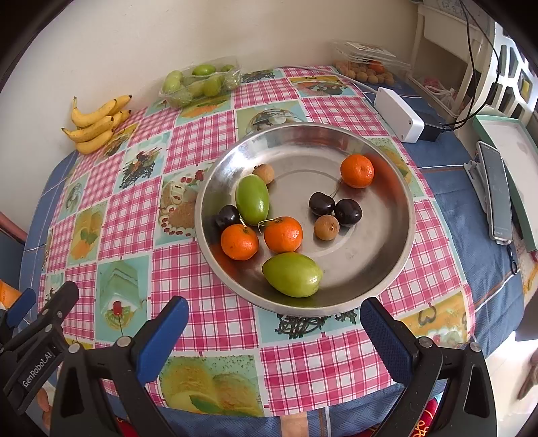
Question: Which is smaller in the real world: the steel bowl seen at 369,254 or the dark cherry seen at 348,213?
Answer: The dark cherry.

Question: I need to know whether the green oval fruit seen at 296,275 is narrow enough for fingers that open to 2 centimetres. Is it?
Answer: No.

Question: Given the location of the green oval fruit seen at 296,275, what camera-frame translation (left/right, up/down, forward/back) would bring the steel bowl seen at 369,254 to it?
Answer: Left: 8.2 centimetres / down: 1.4 centimetres / back: 3.2 centimetres.

